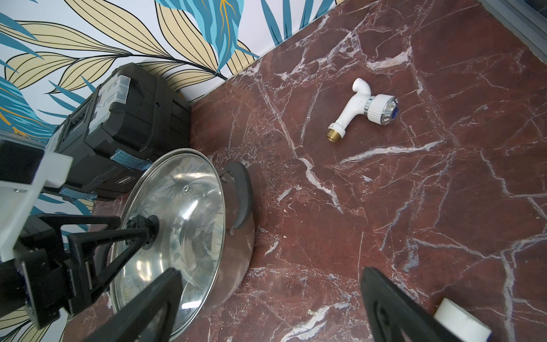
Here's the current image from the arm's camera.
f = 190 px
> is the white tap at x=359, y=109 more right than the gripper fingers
yes
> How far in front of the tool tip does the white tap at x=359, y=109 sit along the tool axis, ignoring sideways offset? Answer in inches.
It's 9.6 in.
